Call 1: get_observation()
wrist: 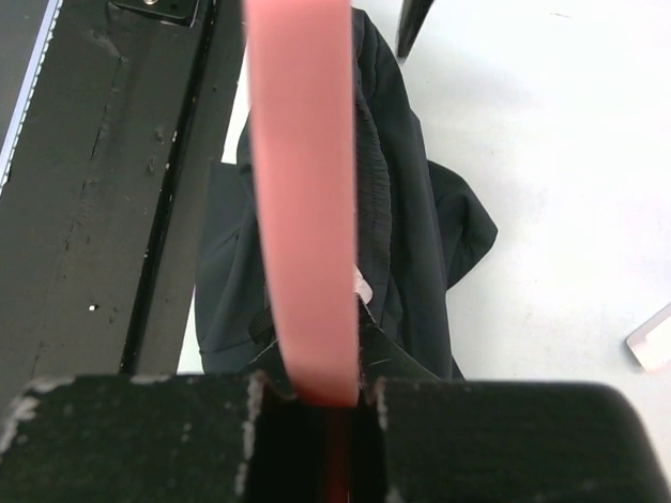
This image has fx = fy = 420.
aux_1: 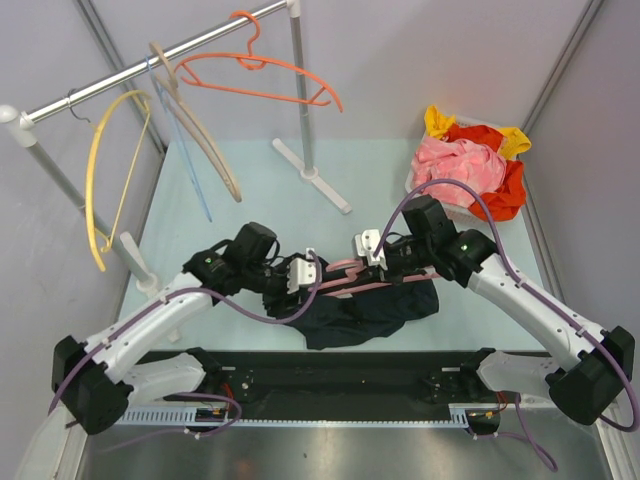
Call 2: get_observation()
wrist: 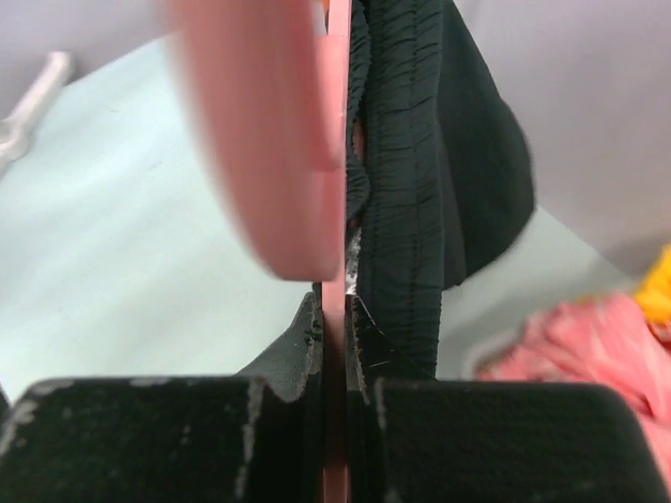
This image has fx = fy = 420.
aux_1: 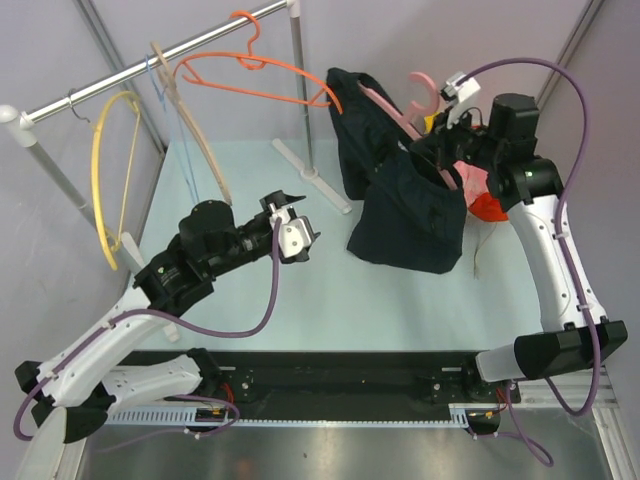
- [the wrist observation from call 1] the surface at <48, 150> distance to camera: 341 mm.
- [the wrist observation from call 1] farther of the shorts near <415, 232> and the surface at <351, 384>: The shorts near <415, 232>.
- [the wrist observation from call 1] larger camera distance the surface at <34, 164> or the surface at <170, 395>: The surface at <34, 164>.
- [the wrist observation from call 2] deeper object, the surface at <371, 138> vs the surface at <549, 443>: The surface at <371, 138>.
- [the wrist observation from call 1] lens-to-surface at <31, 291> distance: 321 mm.
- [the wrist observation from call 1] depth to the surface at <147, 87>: 363 mm.
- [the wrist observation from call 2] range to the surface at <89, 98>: 705 mm.
